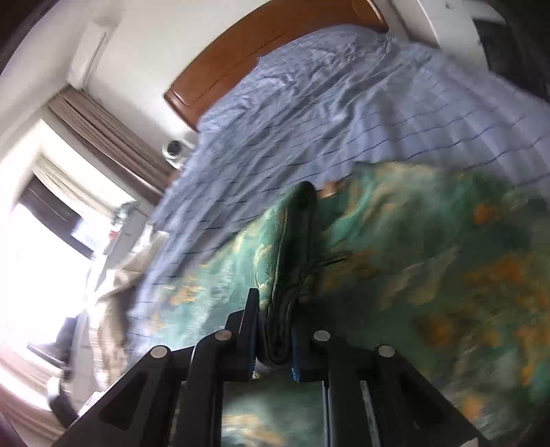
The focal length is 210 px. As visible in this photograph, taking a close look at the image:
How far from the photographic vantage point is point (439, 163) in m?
0.199

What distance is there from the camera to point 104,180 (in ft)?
5.622

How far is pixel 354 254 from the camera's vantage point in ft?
0.606

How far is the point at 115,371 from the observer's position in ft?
1.235

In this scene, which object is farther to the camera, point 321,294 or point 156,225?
point 156,225

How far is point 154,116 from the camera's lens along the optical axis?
1649 mm

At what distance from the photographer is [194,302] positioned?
31.1 centimetres

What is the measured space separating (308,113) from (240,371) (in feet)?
2.072

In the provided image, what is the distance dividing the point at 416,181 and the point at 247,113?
1.040m

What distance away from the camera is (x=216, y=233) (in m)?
0.438

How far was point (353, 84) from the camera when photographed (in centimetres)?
46.0

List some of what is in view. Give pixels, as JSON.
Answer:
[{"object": "garment", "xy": [292, 261]}]

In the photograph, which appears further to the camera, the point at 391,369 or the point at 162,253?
the point at 162,253

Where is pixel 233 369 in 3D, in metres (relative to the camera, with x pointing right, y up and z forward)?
(-0.012, -0.045, 0.062)

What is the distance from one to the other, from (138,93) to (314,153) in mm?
2103

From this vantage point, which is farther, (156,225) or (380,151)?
(156,225)

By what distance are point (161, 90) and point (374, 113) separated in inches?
77.54

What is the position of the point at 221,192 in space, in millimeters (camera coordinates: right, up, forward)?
(-130, 123, 550)
